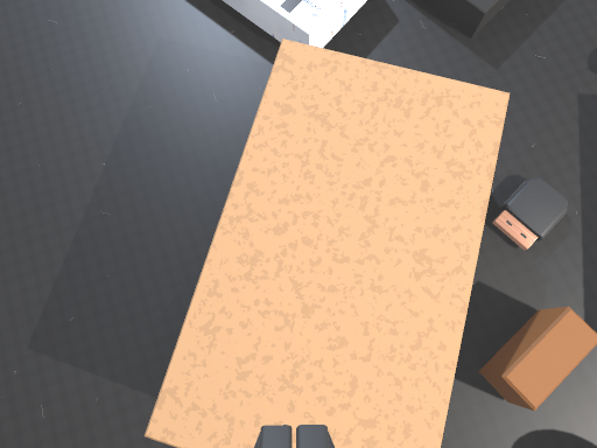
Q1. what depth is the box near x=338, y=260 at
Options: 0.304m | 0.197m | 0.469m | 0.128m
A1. 0.197m

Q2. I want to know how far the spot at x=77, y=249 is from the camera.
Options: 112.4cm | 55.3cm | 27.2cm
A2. 27.2cm

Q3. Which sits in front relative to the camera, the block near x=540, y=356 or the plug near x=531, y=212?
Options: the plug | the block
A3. the block

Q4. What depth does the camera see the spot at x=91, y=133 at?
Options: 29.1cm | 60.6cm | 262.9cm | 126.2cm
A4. 29.1cm

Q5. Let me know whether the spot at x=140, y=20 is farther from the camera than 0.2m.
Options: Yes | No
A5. Yes

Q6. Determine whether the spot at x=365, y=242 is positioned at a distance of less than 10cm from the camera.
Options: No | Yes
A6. No

